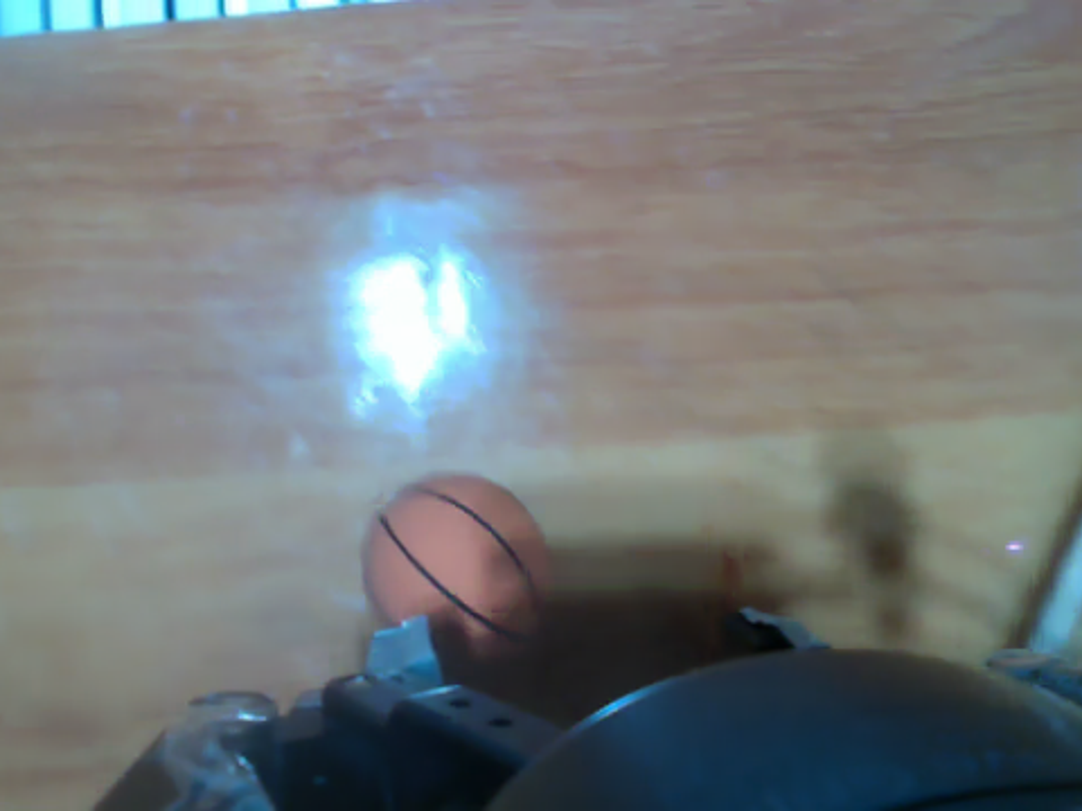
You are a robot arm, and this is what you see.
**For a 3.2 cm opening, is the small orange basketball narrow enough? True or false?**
false

